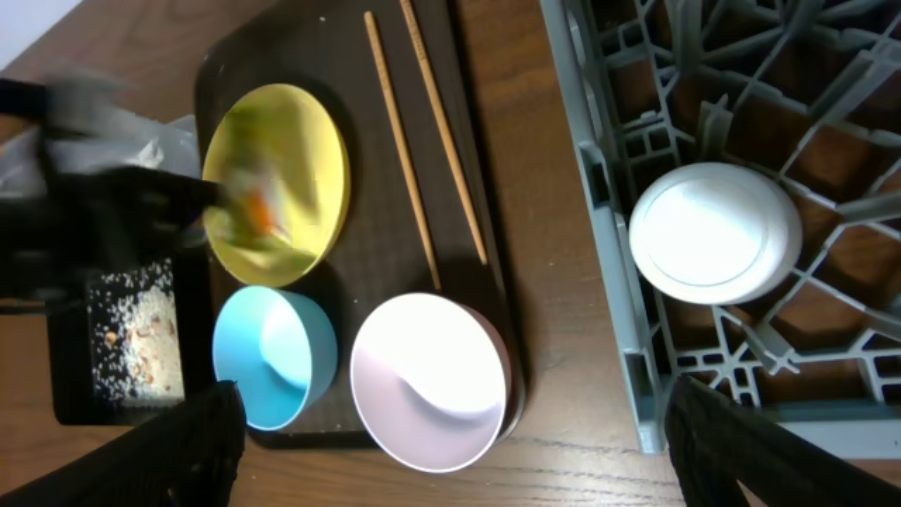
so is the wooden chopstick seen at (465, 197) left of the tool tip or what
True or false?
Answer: false
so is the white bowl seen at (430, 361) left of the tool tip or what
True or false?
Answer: true
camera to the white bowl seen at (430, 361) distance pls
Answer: 348 mm or so.
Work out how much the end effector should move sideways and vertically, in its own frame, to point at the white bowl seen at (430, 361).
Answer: You'd move 14 mm left and 149 mm down.
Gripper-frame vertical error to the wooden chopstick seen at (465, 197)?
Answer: Shift 33 mm down.
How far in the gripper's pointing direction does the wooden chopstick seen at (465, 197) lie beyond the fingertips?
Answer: Approx. 251 mm.
